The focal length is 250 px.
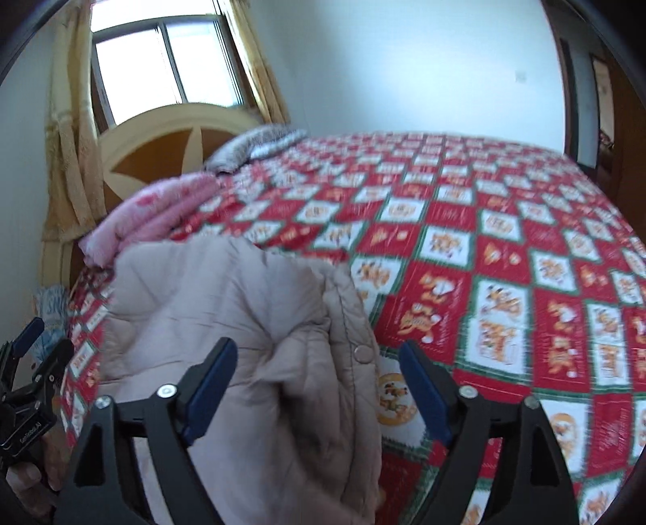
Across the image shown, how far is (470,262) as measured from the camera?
30.5cm

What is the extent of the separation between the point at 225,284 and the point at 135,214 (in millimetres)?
689

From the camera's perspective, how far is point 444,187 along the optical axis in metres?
0.49

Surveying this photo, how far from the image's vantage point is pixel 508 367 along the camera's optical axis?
182mm

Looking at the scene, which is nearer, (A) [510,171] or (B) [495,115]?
(A) [510,171]

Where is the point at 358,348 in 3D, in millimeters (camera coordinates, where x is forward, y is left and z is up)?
(168, -31, -51)

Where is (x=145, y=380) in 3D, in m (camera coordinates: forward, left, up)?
(0.137, 0.124, -0.076)

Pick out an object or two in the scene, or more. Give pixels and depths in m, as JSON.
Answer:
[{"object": "coat", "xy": [250, 323], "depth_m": 0.170}]

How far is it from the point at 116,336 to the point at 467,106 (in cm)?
231.3

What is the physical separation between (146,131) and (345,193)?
45.47 inches

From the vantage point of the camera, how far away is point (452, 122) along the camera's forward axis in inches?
59.21

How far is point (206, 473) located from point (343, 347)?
12.2 cm

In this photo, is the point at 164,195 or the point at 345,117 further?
the point at 345,117

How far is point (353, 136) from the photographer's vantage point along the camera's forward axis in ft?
3.97

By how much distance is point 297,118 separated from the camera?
201.0 centimetres

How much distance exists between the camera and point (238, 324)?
166 millimetres

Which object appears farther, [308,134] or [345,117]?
[345,117]

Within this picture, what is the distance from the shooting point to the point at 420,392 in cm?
7.9
